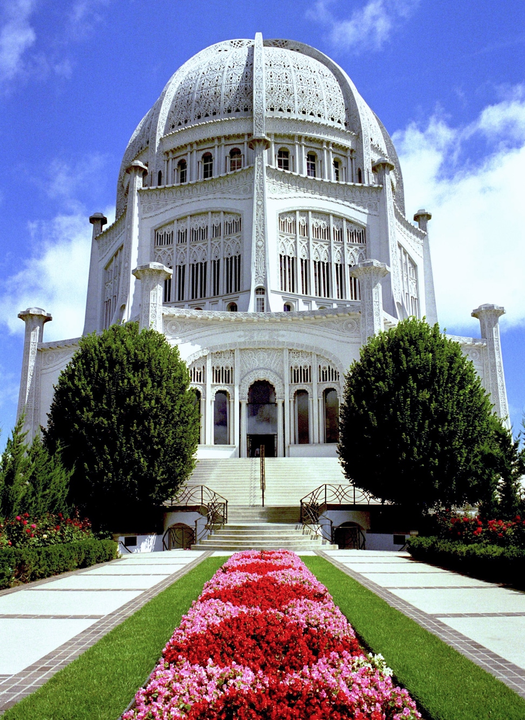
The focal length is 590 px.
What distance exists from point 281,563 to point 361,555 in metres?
6.87

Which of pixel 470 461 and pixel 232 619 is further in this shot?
pixel 470 461

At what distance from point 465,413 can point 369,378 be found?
373 cm

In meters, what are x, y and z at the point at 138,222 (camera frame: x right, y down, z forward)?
(-9.29, -10.30, 44.16)

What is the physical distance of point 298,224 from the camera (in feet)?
139

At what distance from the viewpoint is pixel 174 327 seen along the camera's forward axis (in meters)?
33.3

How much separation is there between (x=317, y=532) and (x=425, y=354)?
7685 millimetres

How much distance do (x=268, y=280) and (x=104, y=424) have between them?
20.8 metres

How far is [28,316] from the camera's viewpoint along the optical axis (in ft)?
129

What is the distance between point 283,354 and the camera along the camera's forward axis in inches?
1334

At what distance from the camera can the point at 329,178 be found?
4594cm

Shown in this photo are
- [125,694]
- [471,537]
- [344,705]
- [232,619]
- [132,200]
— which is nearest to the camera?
[344,705]

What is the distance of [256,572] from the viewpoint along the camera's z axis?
387 inches

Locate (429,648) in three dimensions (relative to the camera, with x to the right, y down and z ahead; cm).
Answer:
(180, 313, 641)

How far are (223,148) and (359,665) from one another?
4581 centimetres

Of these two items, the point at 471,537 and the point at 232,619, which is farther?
the point at 471,537

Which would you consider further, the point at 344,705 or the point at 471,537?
the point at 471,537

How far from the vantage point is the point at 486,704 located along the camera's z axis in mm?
4820

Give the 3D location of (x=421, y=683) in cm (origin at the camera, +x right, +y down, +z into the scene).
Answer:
(142, 288, 527)

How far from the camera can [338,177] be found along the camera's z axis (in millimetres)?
47656

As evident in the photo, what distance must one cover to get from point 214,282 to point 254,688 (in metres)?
38.7

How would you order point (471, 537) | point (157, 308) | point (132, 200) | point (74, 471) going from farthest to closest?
point (132, 200)
point (157, 308)
point (74, 471)
point (471, 537)

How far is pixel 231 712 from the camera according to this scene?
13.8 feet
